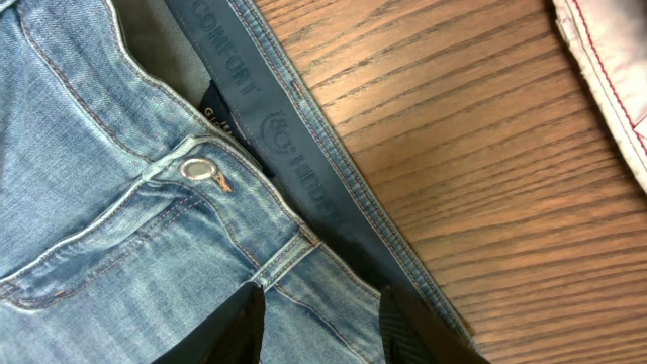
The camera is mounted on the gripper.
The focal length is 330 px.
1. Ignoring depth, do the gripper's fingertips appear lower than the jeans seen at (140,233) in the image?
Yes.
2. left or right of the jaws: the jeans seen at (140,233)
The answer is left.
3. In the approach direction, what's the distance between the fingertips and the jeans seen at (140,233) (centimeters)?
Roughly 8.0 cm ahead of the tips.
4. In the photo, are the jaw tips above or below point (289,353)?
In the photo, the jaw tips are above point (289,353).
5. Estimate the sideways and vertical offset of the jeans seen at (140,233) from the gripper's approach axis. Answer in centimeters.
Shift 10.1 cm to the left and 3.1 cm down.
